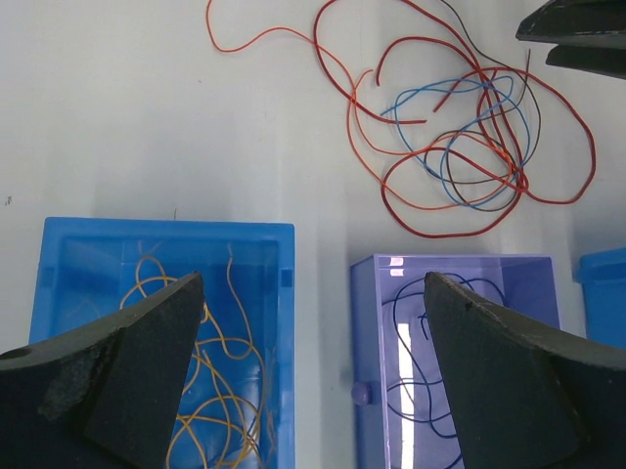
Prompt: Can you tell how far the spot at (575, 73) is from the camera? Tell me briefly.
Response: Estimated at 47.5 cm.

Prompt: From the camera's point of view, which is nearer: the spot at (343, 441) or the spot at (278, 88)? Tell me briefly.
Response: The spot at (343, 441) is the nearer one.

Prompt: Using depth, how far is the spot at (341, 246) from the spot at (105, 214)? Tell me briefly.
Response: I'd say 21.8 cm.

